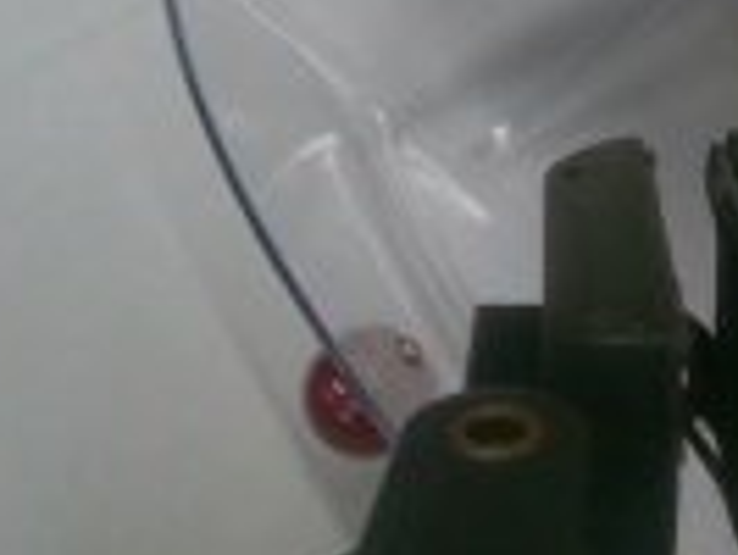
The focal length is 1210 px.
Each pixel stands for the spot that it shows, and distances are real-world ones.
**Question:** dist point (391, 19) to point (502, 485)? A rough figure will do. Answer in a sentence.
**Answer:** I get 18 cm.

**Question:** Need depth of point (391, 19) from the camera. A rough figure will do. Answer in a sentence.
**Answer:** I'd say 23 cm.

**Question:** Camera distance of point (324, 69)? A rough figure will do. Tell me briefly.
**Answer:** Maybe 23 cm.

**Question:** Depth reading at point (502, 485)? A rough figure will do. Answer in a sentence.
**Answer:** The camera is 7 cm from point (502, 485).

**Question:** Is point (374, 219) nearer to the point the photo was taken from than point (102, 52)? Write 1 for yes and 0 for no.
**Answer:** 1

